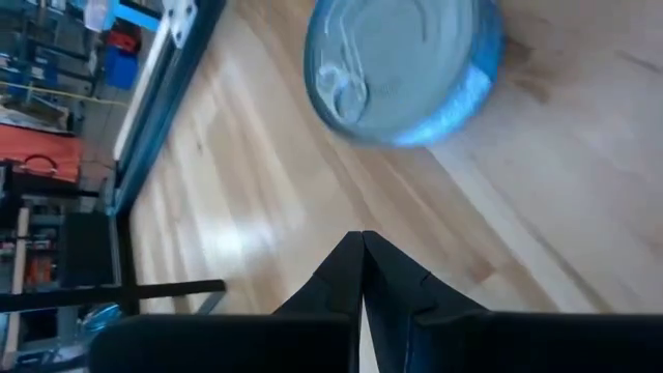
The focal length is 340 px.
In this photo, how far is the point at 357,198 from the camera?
185mm

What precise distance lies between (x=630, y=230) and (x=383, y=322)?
0.087 m

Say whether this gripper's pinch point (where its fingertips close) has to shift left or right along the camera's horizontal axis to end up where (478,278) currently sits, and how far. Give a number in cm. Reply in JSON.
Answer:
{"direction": "right", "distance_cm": 4.8}

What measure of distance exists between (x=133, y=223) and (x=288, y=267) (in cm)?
36.2

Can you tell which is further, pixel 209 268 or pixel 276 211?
pixel 209 268

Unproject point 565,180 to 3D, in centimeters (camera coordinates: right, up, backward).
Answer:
(8.2, 0.3, -11.8)

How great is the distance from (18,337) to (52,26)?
3674mm

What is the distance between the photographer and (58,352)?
9.003ft

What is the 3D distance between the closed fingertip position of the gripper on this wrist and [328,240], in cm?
9.0

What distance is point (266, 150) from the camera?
0.256m

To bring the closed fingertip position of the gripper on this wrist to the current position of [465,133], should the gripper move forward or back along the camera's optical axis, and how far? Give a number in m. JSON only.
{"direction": "forward", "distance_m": 0.036}

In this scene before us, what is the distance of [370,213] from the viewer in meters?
0.178

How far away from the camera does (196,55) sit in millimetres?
367

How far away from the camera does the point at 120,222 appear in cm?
48.7

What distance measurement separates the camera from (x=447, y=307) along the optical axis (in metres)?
0.060

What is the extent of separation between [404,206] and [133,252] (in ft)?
1.445

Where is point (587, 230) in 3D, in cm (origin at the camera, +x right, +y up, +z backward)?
(8.5, -1.4, -11.1)

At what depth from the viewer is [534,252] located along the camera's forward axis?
122 millimetres

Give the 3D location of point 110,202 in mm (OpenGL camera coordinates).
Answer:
(-341, -20, -508)

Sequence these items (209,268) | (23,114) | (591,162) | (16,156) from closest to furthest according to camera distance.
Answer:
(591,162)
(209,268)
(16,156)
(23,114)

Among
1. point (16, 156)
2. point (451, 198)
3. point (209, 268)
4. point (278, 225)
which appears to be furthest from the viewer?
point (16, 156)

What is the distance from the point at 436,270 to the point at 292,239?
103 millimetres

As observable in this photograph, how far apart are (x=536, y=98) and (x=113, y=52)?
4.533 m

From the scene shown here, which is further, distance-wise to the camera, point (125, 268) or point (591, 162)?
point (125, 268)

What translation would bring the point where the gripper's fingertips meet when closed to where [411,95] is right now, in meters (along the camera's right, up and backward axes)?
(0.019, 0.054, -0.014)

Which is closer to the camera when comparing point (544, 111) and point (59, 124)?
point (544, 111)

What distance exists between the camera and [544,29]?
0.417 ft
